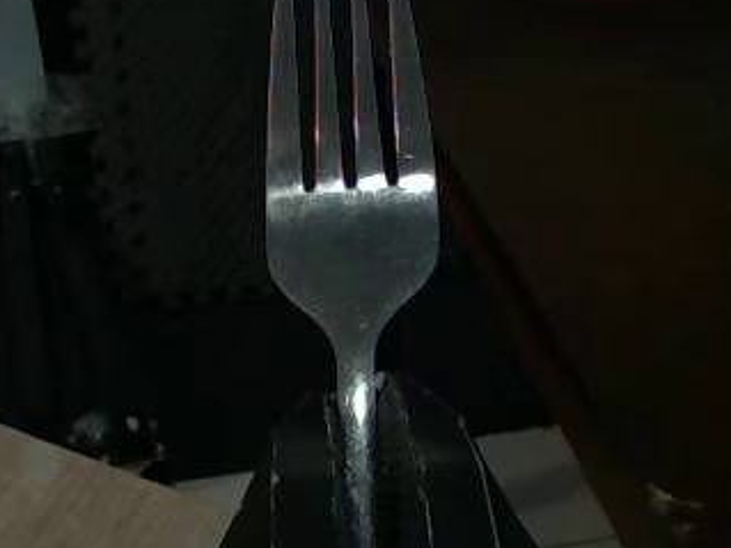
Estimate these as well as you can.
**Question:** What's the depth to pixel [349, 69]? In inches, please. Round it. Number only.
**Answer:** 5

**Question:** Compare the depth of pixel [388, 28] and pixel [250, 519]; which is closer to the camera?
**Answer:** pixel [250, 519]

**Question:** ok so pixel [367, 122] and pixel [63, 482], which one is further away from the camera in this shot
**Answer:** pixel [63, 482]

